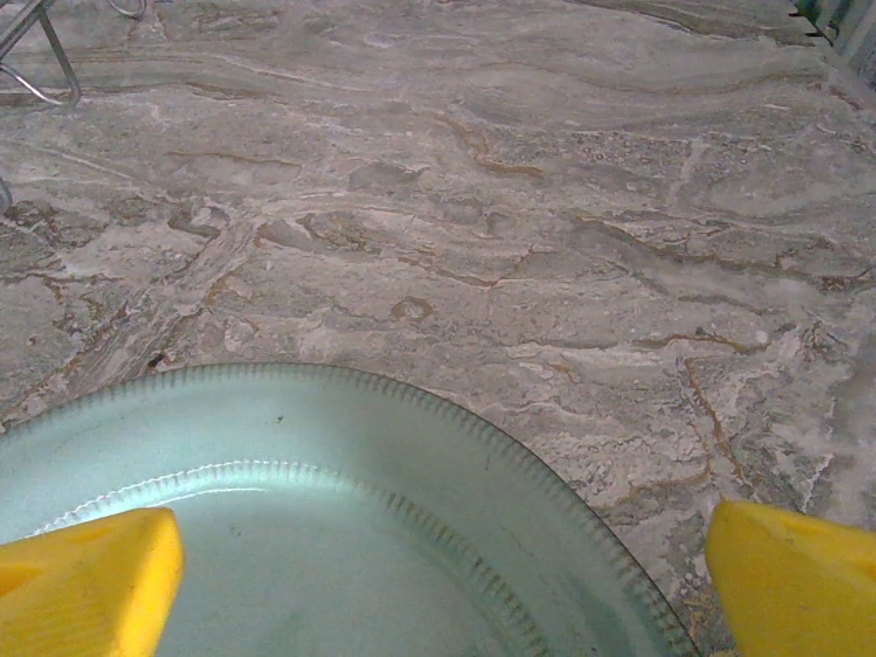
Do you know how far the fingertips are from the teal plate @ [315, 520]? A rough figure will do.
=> 7 centimetres.
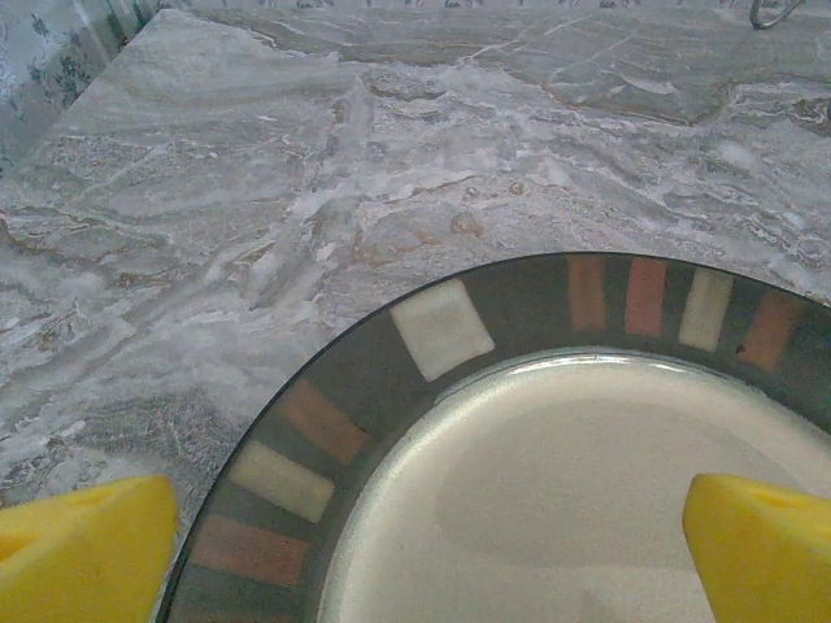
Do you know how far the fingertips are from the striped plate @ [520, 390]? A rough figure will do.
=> 7 centimetres.
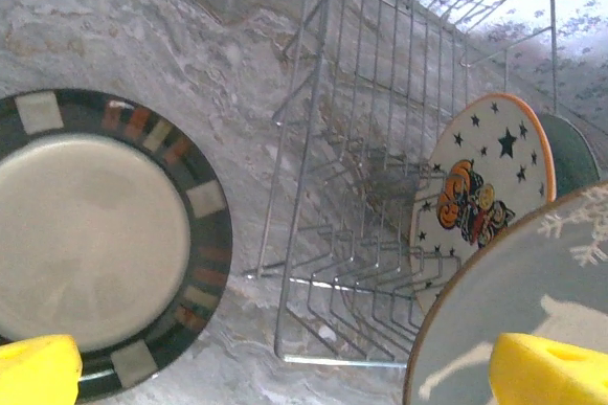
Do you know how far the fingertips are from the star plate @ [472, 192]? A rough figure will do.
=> 35 centimetres.
